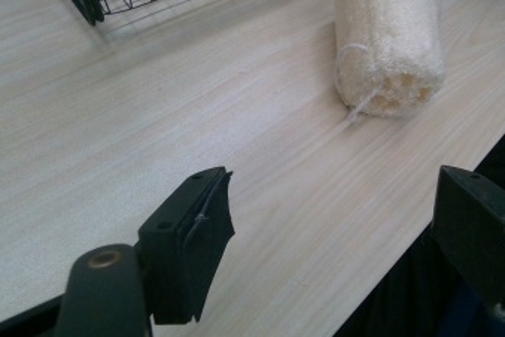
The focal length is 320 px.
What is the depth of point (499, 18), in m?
0.30
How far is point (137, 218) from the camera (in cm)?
15.6
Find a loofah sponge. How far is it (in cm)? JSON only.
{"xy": [389, 72], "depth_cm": 16.8}
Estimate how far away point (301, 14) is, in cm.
22.6
